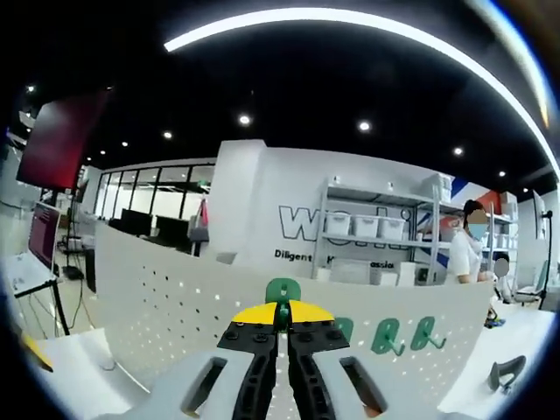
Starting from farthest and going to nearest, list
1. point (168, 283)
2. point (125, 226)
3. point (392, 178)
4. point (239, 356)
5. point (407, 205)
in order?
point (392, 178) > point (407, 205) > point (125, 226) > point (168, 283) > point (239, 356)

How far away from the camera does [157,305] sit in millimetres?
187

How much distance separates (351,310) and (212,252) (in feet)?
8.46

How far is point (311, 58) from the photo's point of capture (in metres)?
1.51

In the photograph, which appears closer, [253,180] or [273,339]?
[273,339]

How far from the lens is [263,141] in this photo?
2755 millimetres

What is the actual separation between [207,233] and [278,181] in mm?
1292

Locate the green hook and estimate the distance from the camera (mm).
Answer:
(283,291), 124 mm

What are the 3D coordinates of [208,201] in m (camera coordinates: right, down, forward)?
(-1.102, -0.217, 2.593)

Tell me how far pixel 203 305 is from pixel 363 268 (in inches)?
82.80

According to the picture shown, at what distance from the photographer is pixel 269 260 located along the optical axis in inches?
101.66

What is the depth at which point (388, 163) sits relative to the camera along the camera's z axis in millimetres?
2564

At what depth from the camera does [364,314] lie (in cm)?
14.6

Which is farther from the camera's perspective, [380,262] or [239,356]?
[380,262]

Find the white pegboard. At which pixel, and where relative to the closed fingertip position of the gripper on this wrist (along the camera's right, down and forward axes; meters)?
[166, 297], offset (-0.160, 0.048, 0.059)

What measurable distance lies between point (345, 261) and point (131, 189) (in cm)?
549.7

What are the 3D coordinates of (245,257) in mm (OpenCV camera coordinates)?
(-525, 581, 2518)

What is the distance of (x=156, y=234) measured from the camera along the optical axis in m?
3.23

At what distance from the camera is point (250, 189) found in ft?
8.27
